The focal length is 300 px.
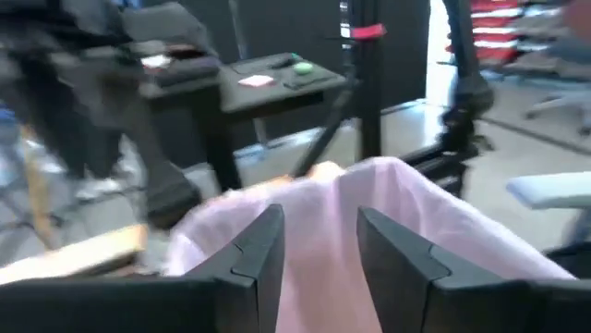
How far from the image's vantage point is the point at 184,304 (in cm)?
3.4

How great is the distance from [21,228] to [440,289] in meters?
3.018

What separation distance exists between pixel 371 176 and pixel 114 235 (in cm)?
58.7

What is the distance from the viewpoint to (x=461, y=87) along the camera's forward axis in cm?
60.2

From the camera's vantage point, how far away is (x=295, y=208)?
249 millimetres

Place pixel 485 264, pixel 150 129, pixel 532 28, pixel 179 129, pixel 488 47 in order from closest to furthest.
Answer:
pixel 485 264, pixel 150 129, pixel 179 129, pixel 532 28, pixel 488 47

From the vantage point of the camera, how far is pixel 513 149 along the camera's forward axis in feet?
6.931

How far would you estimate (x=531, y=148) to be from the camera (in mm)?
2089

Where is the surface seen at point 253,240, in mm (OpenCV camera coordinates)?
(-11, 18, 75)

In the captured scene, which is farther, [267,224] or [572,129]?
[572,129]

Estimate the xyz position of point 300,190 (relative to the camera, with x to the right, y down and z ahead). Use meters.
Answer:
(0.002, 0.017, 0.251)

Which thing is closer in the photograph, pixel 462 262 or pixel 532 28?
pixel 462 262

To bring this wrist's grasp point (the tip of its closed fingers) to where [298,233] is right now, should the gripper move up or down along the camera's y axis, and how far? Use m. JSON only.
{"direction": "down", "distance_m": 0.034}

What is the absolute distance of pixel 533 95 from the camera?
2823mm

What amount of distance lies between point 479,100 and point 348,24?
1.071ft

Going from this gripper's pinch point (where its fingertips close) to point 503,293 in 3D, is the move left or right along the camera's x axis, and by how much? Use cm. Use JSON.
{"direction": "right", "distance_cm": 1.9}

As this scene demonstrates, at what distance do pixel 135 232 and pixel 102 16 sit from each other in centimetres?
52.6

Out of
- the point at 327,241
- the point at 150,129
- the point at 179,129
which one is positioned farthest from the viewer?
the point at 179,129

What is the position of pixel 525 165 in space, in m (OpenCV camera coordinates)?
(1.482, -0.031, 1.926)

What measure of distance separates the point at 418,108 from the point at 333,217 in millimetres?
3059

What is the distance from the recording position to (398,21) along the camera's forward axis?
254.4cm

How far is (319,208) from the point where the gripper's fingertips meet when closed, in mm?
144

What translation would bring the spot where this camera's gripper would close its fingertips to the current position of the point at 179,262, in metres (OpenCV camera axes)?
(-0.089, 0.042, 0.089)

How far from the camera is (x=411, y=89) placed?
285.9cm

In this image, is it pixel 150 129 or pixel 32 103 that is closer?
pixel 32 103

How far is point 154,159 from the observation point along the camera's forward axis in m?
0.432
